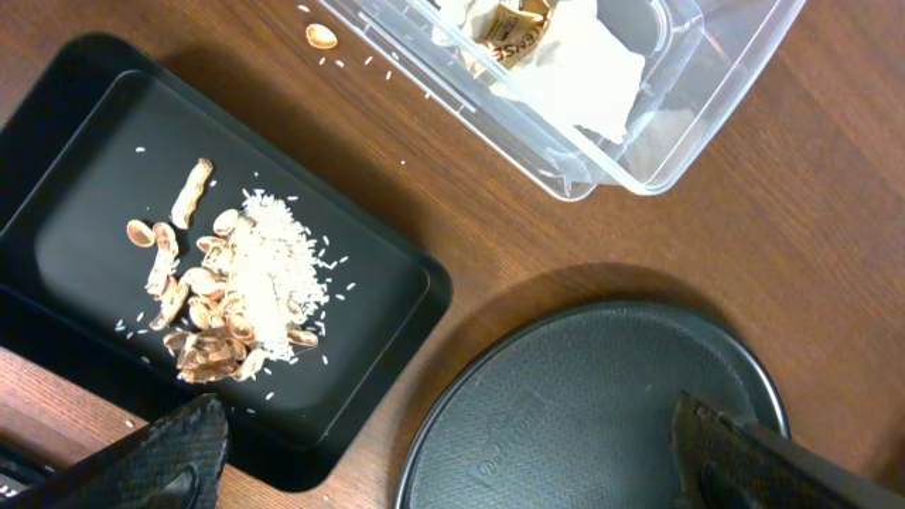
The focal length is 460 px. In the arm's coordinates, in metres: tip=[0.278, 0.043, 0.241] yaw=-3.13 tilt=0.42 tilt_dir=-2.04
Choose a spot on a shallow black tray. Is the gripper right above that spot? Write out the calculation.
Shallow black tray: pixel (108, 106)
Going straight down, the gripper lands at: (384, 271)
Gap right in the image: about -0.178 m
Gap up in the image: about 0.111 m
Image right, in the arm's axes = (cos(yaw), sin(yaw)) = (cos(-3.13), sin(-3.13)) = (-1.000, -0.012)
Image up, in the arm's axes = (-sin(yaw), cos(yaw)) = (0.012, -1.000)
Move = gap right * image right + gap up * image up = -0.178 * (-1.000, -0.012) + 0.111 * (0.012, -1.000) = (0.179, -0.109) m
Target = tip + move = (0.278, 0.043) + (0.179, -0.109) = (0.457, -0.066) m
Length of the move = sqrt(0.179^2 + (-0.109)^2) = 0.210 m
Lined up (within 0.02 m)? 0.210 >= 0.02, so no
